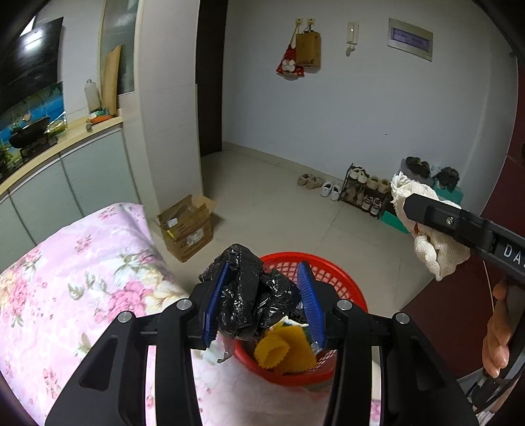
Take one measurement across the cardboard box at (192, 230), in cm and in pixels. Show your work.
Real span: about 30.5 cm
Endpoints: (175, 203), (204, 247)
Span in pixels = sqrt((204 - 175)^2 + (247 - 203)^2) = 53 px
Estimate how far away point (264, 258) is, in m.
0.31
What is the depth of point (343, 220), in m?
1.47
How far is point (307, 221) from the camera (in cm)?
143.1
